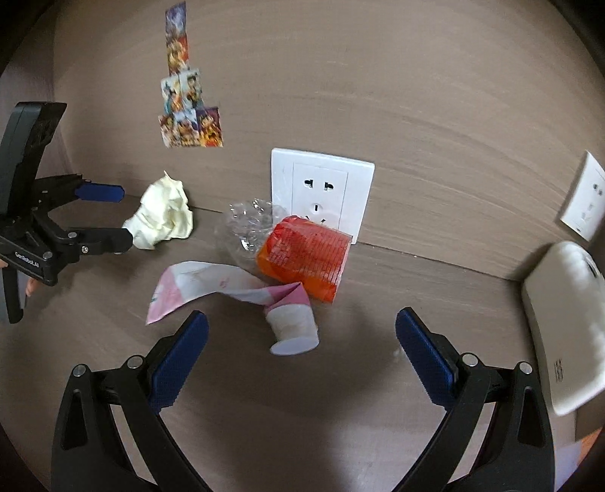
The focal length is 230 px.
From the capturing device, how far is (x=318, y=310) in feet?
0.56

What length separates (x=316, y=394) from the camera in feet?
0.41

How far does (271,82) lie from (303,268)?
0.14 m

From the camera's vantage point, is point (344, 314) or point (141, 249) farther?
point (141, 249)

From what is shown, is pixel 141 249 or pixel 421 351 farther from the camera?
pixel 141 249

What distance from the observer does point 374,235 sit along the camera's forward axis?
0.21 meters

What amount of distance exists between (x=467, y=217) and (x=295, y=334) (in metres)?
0.18

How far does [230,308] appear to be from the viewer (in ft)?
0.55

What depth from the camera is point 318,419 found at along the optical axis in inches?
4.40

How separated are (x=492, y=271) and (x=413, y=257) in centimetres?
10.5

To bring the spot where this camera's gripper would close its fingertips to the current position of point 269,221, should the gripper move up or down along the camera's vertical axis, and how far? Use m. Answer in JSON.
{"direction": "up", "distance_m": 0.062}

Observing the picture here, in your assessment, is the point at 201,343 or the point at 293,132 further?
the point at 293,132

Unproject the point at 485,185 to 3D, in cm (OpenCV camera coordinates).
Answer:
(15.4, -5.4, 14.4)

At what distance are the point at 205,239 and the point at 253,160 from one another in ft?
0.30

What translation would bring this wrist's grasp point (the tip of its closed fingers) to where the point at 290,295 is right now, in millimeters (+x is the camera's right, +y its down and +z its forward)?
(-8, -9, 10)

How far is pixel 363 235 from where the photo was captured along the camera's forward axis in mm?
218

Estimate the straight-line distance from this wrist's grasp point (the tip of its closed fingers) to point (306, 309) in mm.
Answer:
9

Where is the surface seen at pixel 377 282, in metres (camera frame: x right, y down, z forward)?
(0.066, 0.028, 0.192)

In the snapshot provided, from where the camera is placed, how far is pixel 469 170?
5.60 inches

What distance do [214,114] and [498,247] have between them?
0.30m

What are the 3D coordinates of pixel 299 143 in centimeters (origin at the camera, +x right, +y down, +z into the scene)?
(-0.2, -8.7, 17.5)

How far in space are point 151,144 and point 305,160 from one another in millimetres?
190

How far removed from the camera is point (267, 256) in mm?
152

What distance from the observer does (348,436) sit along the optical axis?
0.337ft

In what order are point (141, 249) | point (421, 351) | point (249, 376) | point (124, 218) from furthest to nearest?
point (124, 218) → point (141, 249) → point (249, 376) → point (421, 351)

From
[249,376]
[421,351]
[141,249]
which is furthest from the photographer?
[141,249]

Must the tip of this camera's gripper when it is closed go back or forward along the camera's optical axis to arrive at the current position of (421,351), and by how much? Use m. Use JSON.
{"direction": "back", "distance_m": 0.049}
